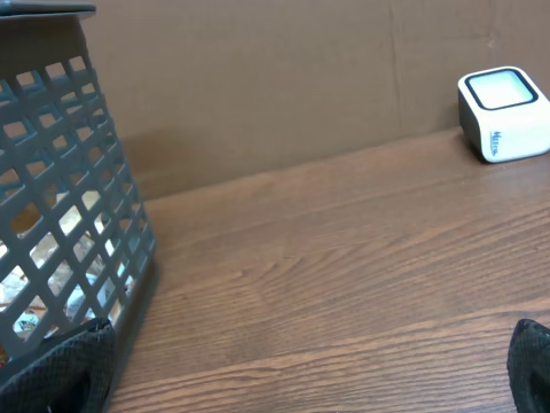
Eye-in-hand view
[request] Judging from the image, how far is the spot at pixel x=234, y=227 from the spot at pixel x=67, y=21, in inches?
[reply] 11.3in
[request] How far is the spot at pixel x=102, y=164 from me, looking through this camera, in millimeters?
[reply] 344mm
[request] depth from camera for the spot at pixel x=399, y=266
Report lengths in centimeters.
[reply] 35.1cm
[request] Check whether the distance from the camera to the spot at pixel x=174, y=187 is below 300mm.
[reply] no
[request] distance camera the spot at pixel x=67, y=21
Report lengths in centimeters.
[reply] 30.7cm
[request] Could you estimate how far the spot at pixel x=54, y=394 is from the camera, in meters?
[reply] 0.074m
